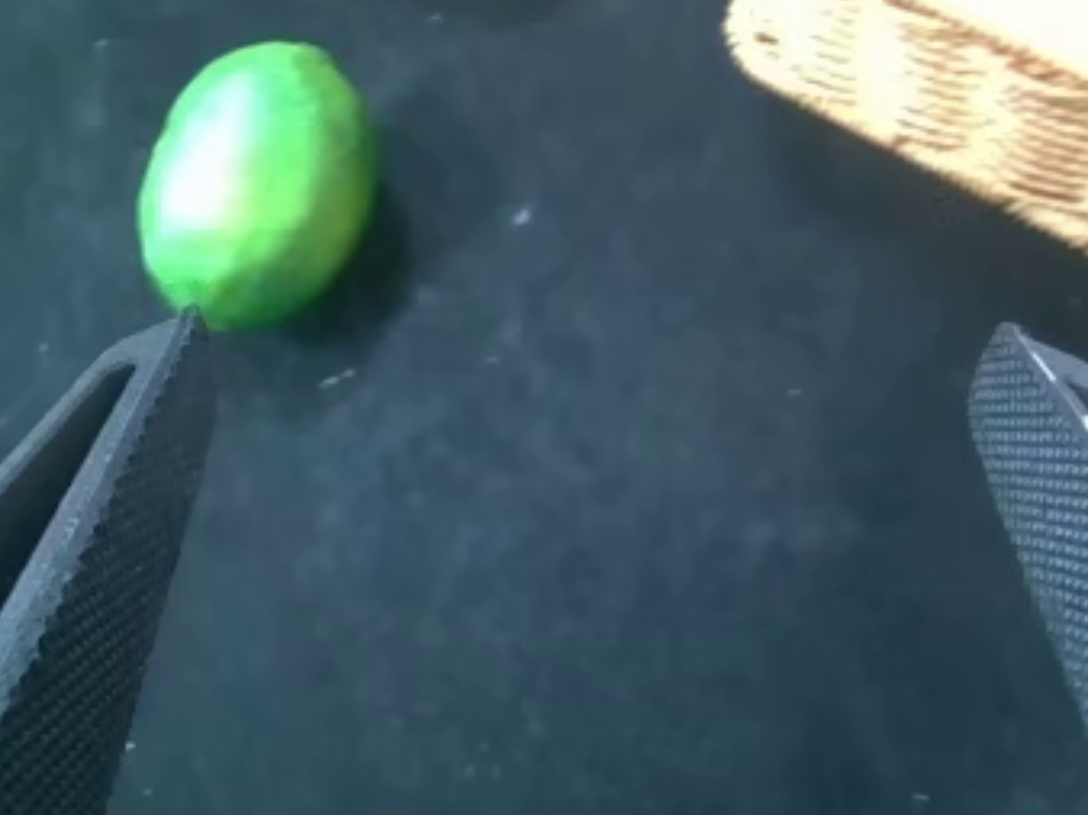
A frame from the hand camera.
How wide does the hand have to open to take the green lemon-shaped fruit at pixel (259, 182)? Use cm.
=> Something like 6.3 centimeters.
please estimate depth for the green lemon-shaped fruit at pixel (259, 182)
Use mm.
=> Roughly 277 millimeters.
